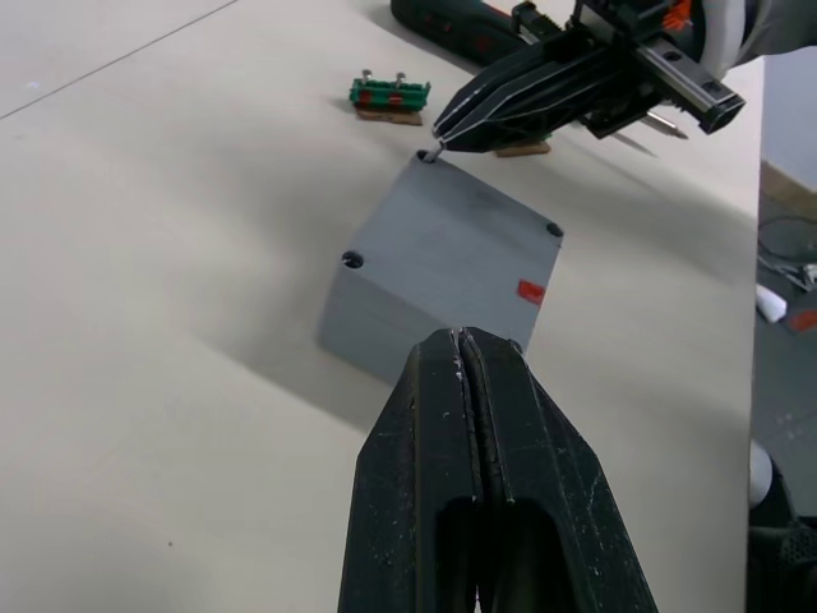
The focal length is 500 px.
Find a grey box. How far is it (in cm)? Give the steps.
Pixel: (449, 254)
Endpoints: (355, 238), (530, 334)
Size in pixels = √((530 − 355)² + (334 − 238)²) = 200 px
Real size ≈ 7.2 cm
Distance from the camera = focal length × real size / size in pixels = 500 × 7.2 / 200 = 18.0 cm
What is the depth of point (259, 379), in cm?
18.9
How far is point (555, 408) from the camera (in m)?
0.071
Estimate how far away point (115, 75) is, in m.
0.252
